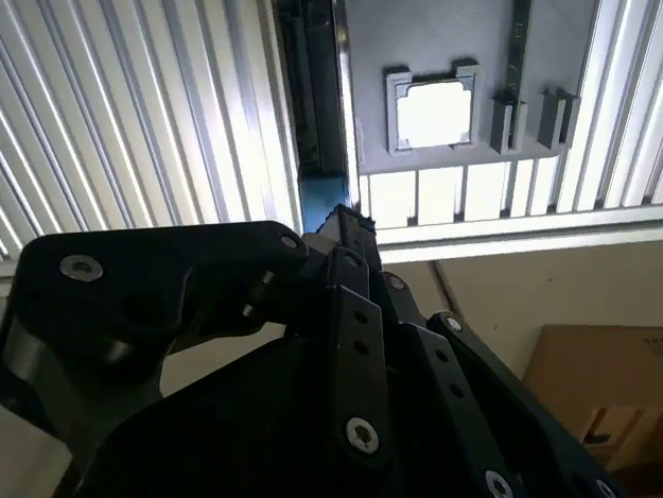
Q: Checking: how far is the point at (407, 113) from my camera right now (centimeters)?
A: It's roughly 28.7cm from the lens.
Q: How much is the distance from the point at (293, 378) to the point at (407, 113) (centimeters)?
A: Estimated: 24.5cm.
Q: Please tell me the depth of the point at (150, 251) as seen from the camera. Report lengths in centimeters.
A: It's roughly 8.5cm from the lens.
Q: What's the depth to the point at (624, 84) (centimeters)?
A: Somewhere near 29.9cm.
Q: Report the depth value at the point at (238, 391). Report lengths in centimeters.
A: The camera is 7.2cm from the point at (238, 391).
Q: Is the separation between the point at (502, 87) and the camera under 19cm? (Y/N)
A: N.
